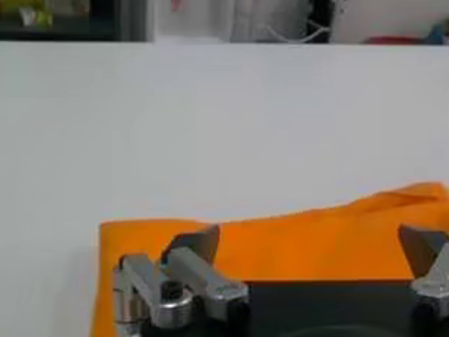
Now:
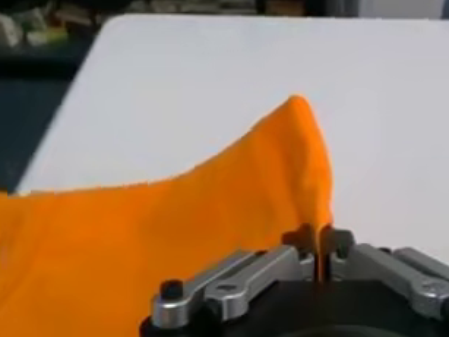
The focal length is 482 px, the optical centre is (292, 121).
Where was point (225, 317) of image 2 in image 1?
moved
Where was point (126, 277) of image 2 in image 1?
out of view
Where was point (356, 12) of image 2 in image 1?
hidden
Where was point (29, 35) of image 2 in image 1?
out of view
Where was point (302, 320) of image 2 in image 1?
on the gripper
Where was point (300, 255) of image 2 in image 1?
moved
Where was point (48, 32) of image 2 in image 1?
out of view
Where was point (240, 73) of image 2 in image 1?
out of view
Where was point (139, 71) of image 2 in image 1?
out of view
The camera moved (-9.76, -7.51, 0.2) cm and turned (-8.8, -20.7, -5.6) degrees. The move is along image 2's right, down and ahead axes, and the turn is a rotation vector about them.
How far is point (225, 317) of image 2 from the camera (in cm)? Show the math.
Same point in image 1: it moved, so can't triangulate
Depth ≈ 15.6 cm
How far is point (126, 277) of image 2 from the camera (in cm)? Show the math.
Same point in image 1: out of view, so can't triangulate
Depth ≈ 30.5 cm
